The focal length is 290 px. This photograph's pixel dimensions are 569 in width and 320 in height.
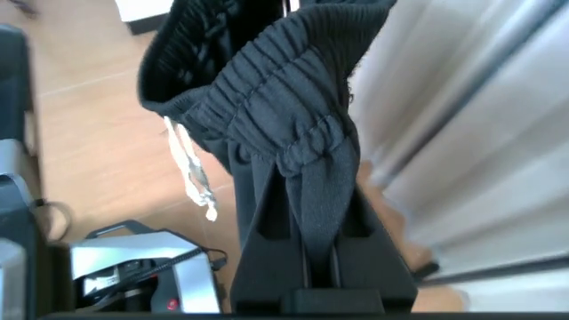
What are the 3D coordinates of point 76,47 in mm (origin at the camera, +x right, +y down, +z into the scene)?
(-1150, -624, 1588)

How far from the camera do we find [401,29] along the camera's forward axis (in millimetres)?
871

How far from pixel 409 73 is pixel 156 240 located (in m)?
0.96

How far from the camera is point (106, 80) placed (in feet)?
4.90

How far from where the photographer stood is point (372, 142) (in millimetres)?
1256

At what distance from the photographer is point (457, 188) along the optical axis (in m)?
0.89

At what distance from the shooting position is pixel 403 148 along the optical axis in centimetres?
102.0

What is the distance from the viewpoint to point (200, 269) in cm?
88.4

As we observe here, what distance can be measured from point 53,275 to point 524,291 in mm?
1153

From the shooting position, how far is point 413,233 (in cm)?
115.0

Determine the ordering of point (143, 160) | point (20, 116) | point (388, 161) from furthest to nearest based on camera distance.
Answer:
point (143, 160) > point (388, 161) > point (20, 116)

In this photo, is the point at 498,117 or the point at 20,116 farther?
the point at 498,117

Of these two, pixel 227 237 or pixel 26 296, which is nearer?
pixel 26 296

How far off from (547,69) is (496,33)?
0.394 ft

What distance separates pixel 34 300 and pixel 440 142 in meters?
0.93

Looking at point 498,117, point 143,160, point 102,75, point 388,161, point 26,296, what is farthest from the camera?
point 102,75

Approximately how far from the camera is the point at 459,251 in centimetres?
101.4

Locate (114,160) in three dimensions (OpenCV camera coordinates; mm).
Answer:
(-761, 4, 1296)

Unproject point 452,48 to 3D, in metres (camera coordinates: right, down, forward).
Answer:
(0.455, -0.298, 0.765)

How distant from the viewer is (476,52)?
65.5cm

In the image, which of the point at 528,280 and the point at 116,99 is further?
the point at 116,99

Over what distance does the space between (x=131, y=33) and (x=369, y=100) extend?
4.628 ft

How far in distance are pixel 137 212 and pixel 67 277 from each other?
0.84 meters
